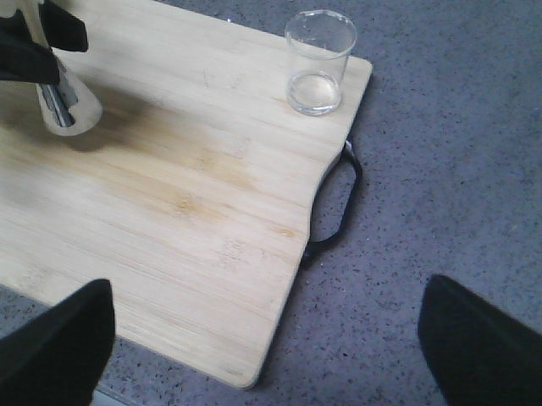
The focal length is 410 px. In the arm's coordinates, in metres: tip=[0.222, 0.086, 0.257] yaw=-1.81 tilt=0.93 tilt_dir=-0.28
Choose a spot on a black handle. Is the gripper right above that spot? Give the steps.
Black handle: pixel (315, 249)
Going straight down, the gripper lands at: (266, 386)
Error right in the picture ≈ 0.034 m
Error up in the picture ≈ 0.079 m
Picture right, in the arm's axes = (cos(yaw), sin(yaw)) = (cos(-1.81), sin(-1.81)) = (-0.237, -0.972)
Picture up, in the arm's axes = (-sin(yaw), cos(yaw)) = (0.972, -0.237)
Move = error right × picture right + error up × picture up = 0.034 × (-0.237, -0.972) + 0.079 × (0.972, -0.237) = (0.069, -0.052) m
Goal = tip + move = (0.222, 0.086) + (0.069, -0.052) = (0.291, 0.034) m
Distance to move = √(0.069² + (-0.052)²) = 0.086 m
Lined up (within 0.02 m)? 0.086 ≥ 0.02, so no
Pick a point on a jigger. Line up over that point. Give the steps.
Jigger: pixel (70, 107)
Going straight down, the gripper lands at: (266, 386)
Error right in the picture ≈ -0.130 m
Error up in the picture ≈ 0.171 m
Picture right, in the arm's axes = (cos(yaw), sin(yaw)) = (cos(-1.81), sin(-1.81)) = (-0.237, -0.972)
Picture up, in the arm's axes = (-sin(yaw), cos(yaw)) = (0.972, -0.237)
Move = error right × picture right + error up × picture up = -0.130 × (-0.237, -0.972) + 0.171 × (0.972, -0.237) = (0.197, 0.086) m
Goal = tip + move = (0.222, 0.086) + (0.197, 0.086) = (0.419, 0.172) m
Distance to move = √(0.197² + 0.086²) = 0.215 m
Lined up already (within 0.02 m)? 0.215 ≥ 0.02, so no
